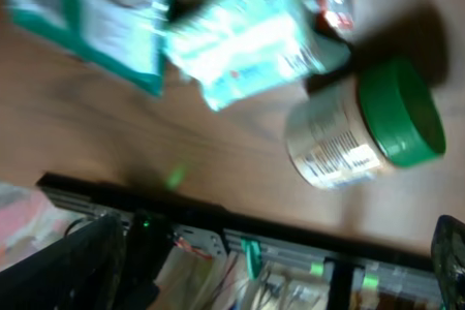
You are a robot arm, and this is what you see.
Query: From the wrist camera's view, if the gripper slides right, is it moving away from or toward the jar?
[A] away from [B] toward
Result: [B]
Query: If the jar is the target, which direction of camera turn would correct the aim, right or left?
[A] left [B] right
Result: [B]
